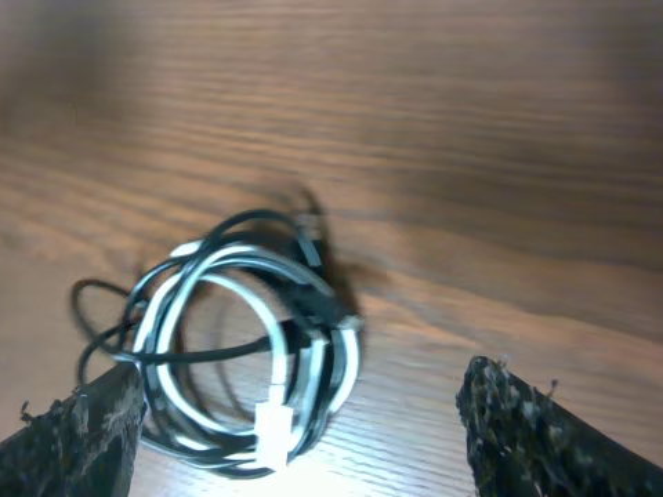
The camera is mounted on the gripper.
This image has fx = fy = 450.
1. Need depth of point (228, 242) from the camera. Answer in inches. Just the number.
8.6
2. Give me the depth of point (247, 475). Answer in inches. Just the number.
8.3
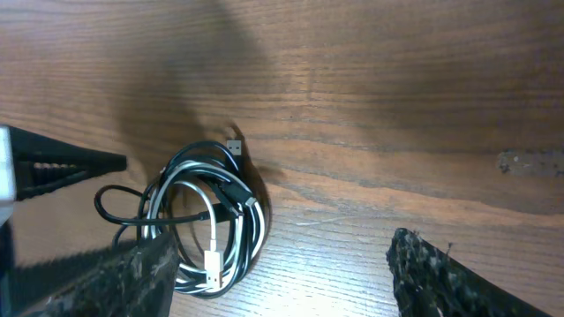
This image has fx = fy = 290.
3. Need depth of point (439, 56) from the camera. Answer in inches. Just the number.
7.8
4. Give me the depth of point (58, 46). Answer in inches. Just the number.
13.9
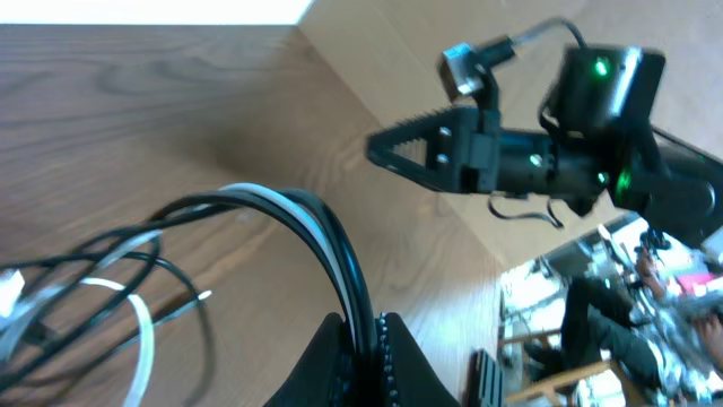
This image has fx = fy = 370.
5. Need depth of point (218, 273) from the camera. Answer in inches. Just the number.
15.6
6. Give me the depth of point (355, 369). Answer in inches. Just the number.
3.1
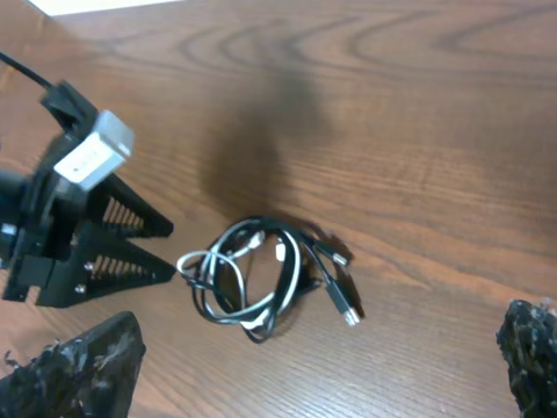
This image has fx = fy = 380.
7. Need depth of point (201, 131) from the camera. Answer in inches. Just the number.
19.6
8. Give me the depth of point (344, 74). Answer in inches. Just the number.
16.4
